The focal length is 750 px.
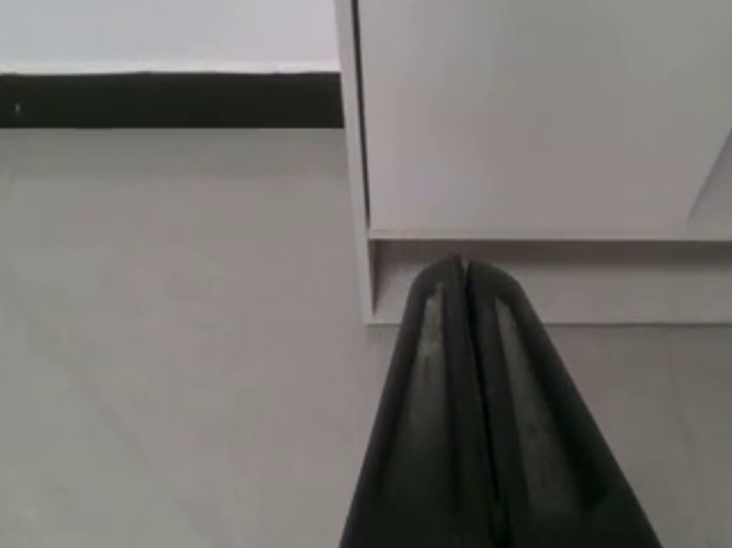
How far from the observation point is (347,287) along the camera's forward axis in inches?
23.39

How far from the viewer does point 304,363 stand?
55.6cm

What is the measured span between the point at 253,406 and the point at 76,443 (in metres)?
0.12

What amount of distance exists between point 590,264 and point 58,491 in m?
0.42

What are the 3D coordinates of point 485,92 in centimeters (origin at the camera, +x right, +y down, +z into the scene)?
(6.0, -9.3, 38.6)

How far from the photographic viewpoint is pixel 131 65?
64.4cm

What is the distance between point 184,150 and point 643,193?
1.331ft

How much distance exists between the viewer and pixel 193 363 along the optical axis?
558mm

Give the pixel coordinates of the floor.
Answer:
(17, 397)

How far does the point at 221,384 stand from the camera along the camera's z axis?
54.7cm

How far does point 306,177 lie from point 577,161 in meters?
0.29

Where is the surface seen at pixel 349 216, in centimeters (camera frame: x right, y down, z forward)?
(-1.5, -4.8, 63.3)

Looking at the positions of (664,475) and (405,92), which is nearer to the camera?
(405,92)

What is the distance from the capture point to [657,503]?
48.8cm

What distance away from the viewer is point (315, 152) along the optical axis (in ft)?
2.20

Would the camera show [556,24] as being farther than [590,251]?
No

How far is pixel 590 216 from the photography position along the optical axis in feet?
1.52
